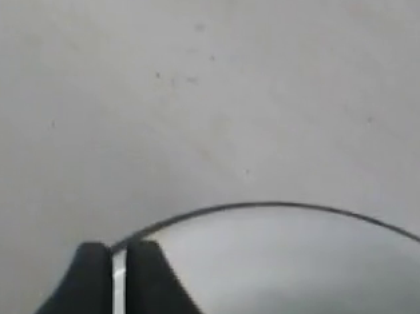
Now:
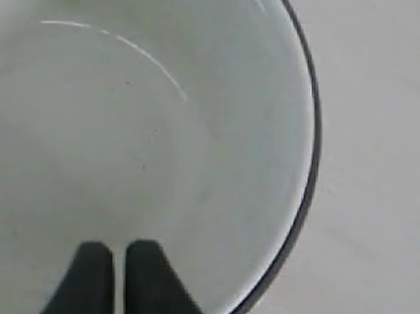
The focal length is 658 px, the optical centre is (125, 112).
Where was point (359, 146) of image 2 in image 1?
out of view
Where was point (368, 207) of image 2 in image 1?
out of view
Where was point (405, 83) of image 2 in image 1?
out of view
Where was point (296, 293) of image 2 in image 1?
out of view
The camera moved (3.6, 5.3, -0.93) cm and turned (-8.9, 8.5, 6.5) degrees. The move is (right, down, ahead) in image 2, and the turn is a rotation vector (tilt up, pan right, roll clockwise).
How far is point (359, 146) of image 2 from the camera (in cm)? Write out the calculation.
Same point in image 1: out of view, so can't triangulate
Depth by eye ≈ 23.9 cm
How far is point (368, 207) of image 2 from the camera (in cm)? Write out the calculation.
Same point in image 1: out of view, so can't triangulate
Depth by eye ≈ 23.1 cm
